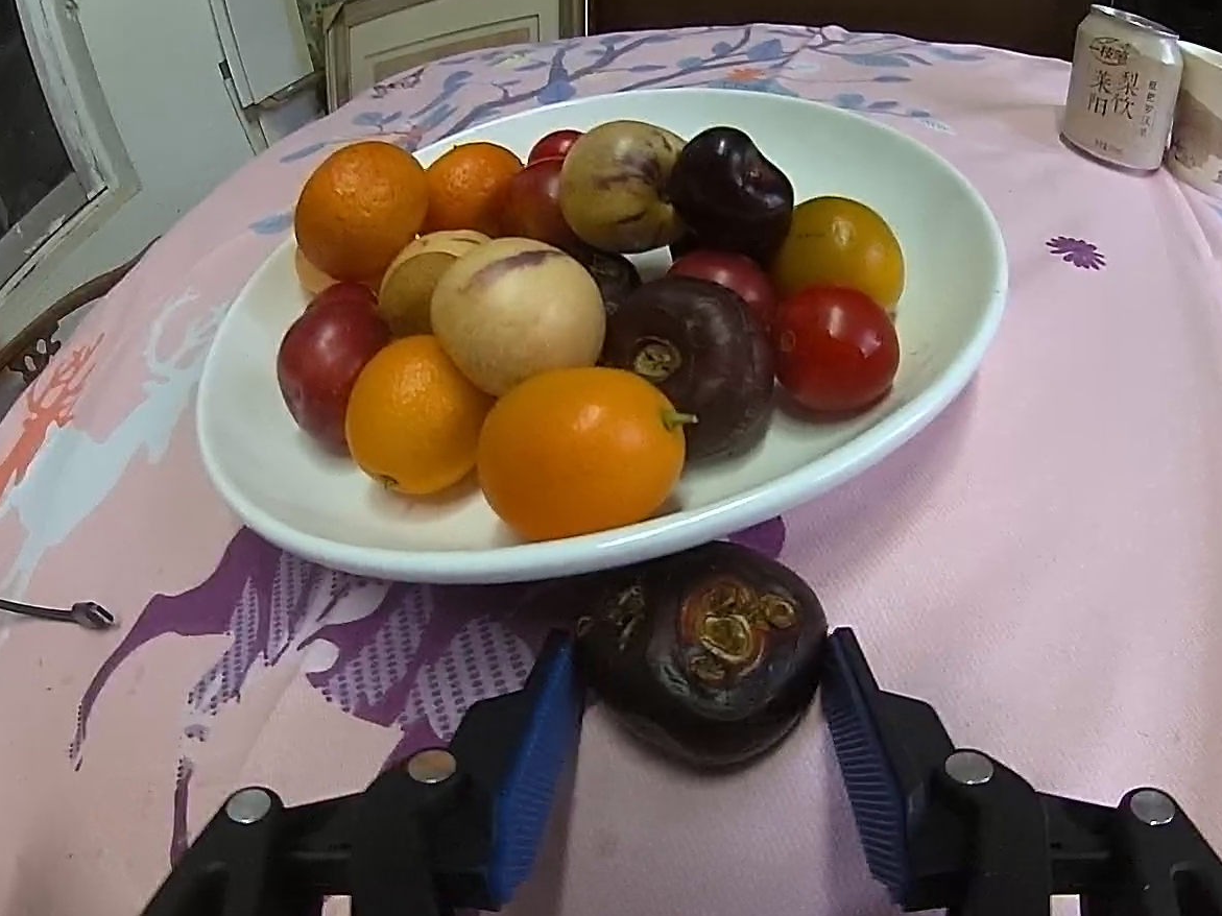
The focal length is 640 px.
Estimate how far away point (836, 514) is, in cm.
14.9
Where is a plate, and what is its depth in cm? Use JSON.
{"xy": [290, 492], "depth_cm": 14.1}
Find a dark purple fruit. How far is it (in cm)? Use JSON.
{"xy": [701, 648], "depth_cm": 10.8}
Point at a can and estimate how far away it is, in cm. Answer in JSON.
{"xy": [1125, 69], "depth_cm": 22.9}
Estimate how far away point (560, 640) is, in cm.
11.7
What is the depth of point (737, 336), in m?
0.132
